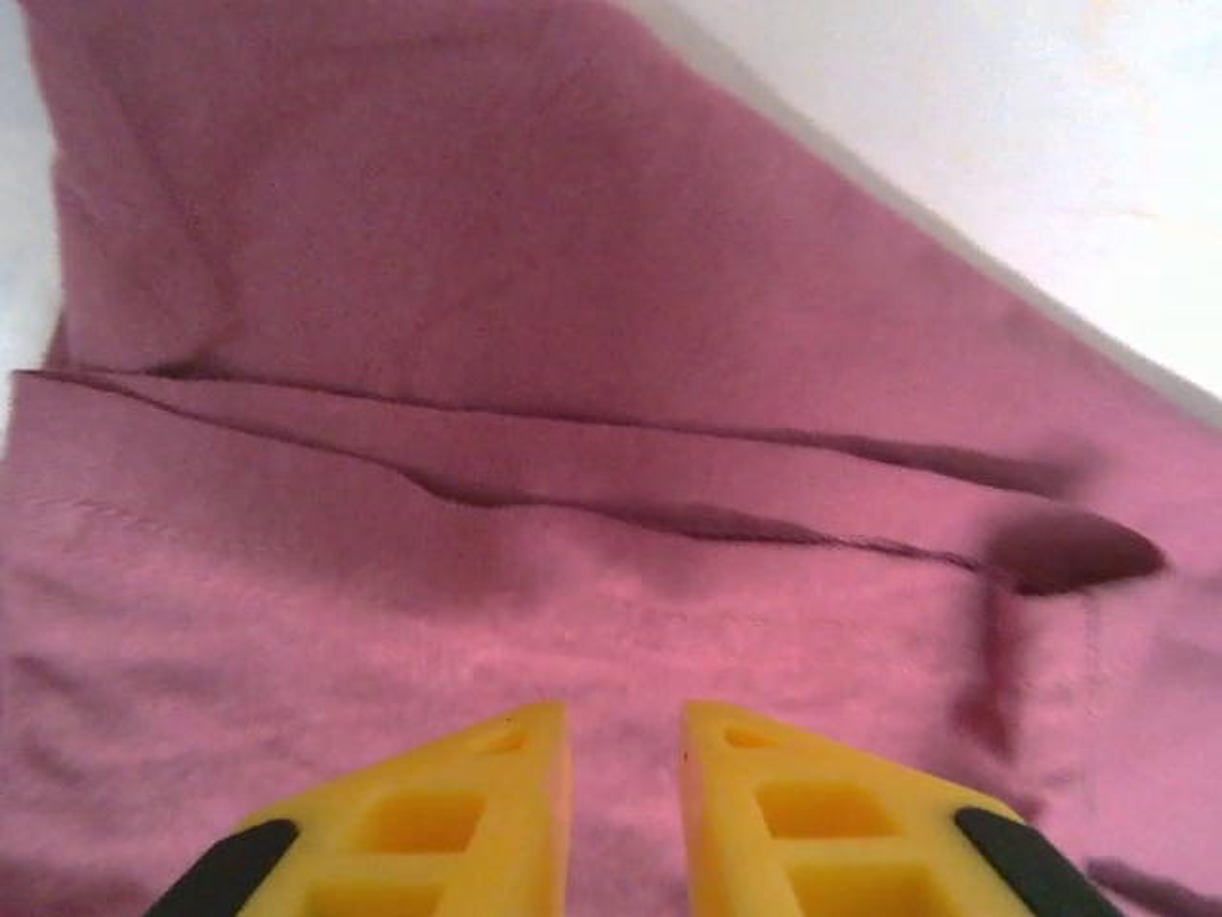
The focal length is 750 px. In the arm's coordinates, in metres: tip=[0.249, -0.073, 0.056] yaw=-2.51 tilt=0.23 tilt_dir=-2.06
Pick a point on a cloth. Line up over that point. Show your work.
Cloth: pixel (575, 383)
Spot straight below the gripper: (585, 612)
Error right in the image ≈ 0.000 m
Error up in the image ≈ 0.036 m
Image right, in the arm's axes = (cos(yaw), sin(yaw)) = (cos(-2.51), sin(-2.51)) = (-0.807, -0.590)
Image up, in the arm's axes = (-sin(yaw), cos(yaw)) = (0.590, -0.807)
Move = error right × image right + error up × image up = 0.000 × (-0.807, -0.590) + 0.036 × (0.590, -0.807) = (0.021, -0.029) m
Goal = tip + move = (0.249, -0.073) + (0.021, -0.029) = (0.270, -0.102) m
Distance to move = √(0.021² + (-0.029)²) = 0.036 m
Lined up already (within 0.02 m)? 0.036 ≥ 0.02, so no
